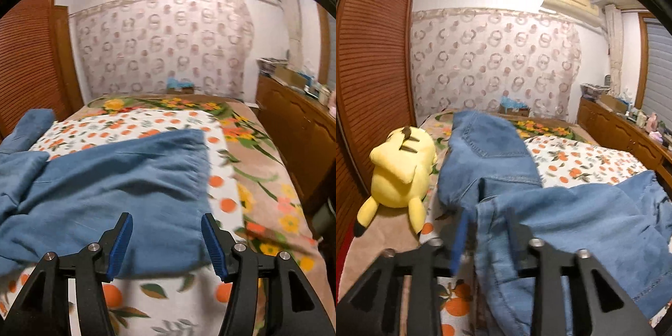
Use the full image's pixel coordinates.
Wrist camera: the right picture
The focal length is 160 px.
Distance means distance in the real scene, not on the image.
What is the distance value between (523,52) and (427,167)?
1788 millimetres

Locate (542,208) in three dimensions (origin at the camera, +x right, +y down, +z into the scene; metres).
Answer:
(0.041, 0.043, 0.166)

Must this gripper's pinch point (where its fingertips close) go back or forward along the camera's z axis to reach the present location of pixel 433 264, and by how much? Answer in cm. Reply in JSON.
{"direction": "back", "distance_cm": 7.1}

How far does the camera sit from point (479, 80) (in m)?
1.723

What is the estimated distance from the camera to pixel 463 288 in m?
0.138

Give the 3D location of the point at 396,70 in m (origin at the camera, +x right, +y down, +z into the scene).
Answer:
(-0.627, -0.611, 0.672)

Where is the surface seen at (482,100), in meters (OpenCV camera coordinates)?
(-0.253, -0.848, 1.866)

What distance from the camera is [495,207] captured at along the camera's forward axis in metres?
0.137

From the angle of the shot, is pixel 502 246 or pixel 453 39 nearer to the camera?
pixel 502 246

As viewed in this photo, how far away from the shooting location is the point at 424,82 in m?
1.645

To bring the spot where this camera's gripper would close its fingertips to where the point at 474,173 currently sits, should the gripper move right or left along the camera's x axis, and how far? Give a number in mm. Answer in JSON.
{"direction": "left", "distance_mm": 24}

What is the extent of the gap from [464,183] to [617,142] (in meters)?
1.742

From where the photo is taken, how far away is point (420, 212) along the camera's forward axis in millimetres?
437

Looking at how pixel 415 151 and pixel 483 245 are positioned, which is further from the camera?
pixel 415 151

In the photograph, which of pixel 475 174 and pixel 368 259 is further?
pixel 368 259

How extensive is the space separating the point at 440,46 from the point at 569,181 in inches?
80.09

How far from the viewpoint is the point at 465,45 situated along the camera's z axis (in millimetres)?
1441

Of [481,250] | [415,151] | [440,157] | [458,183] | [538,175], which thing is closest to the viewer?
[481,250]

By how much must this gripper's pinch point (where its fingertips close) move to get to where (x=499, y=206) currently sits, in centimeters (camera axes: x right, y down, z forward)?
(1.0, -0.6, 1.0)

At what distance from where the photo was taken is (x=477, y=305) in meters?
0.124

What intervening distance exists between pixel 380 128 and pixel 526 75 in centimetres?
171.9

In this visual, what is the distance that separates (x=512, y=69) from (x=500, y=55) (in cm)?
22.7

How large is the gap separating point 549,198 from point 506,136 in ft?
0.609

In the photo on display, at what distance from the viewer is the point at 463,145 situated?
0.285 m

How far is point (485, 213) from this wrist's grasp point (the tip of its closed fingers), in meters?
0.004

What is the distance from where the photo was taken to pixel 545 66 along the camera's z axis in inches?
65.82

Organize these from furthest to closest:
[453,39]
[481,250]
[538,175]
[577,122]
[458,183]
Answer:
[577,122] → [453,39] → [538,175] → [458,183] → [481,250]
